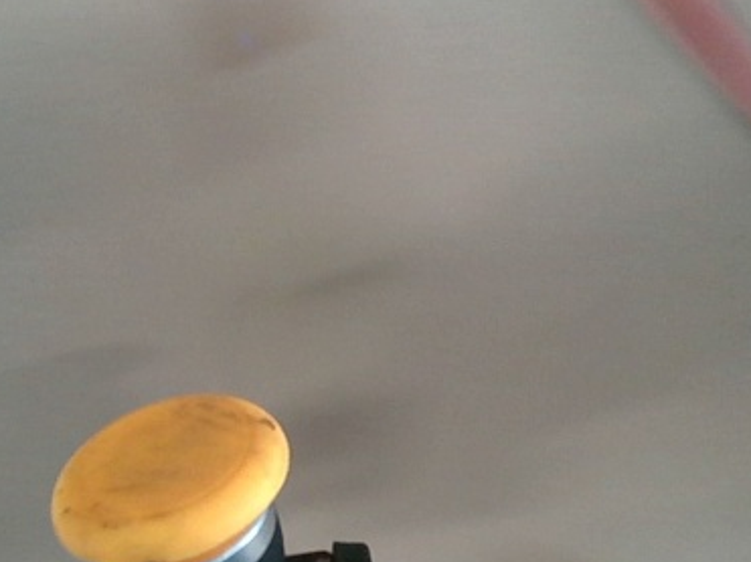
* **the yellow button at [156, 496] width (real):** 37 millimetres
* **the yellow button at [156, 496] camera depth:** 118 millimetres
